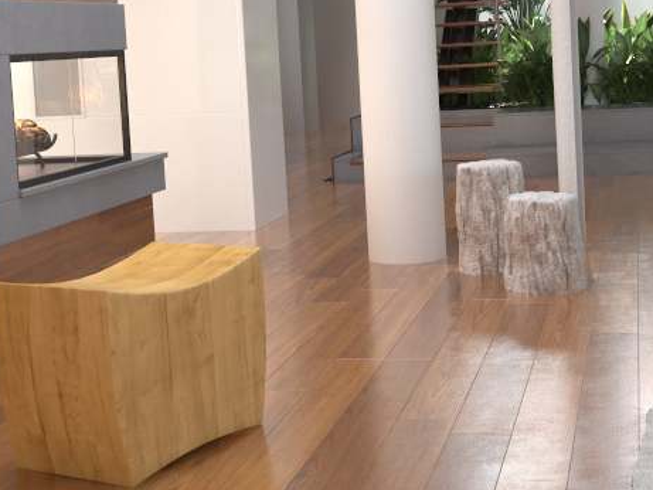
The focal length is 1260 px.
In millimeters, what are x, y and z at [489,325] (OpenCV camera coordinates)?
(516, 252, 3990)

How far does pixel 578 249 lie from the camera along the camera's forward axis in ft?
14.4

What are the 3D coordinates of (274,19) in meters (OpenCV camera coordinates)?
(-0.28, -1.21, 6.67)

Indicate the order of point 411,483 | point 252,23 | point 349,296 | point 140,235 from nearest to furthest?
point 411,483 < point 349,296 < point 140,235 < point 252,23

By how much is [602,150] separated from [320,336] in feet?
14.0

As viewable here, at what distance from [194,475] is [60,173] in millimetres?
1708

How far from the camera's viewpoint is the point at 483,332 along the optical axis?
390 cm

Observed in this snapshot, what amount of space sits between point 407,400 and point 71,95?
1.77m

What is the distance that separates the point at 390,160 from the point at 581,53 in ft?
13.7

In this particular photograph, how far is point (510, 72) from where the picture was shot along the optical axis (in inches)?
354

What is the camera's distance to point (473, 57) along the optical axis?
10.00 m

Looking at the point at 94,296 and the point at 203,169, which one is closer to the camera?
the point at 94,296

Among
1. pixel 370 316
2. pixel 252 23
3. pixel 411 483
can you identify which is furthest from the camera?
pixel 252 23

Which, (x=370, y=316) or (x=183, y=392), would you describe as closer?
(x=183, y=392)

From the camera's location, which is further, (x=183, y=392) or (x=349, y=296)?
(x=349, y=296)

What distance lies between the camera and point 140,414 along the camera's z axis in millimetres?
2744

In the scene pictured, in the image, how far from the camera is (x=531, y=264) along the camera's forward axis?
4.39 meters

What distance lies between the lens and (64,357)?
2730 mm

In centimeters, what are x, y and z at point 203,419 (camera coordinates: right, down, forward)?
(-28, 39, 292)

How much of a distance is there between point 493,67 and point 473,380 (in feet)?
22.4

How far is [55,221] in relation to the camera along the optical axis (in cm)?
416

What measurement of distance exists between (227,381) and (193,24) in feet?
11.6

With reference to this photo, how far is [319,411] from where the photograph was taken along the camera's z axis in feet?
10.5
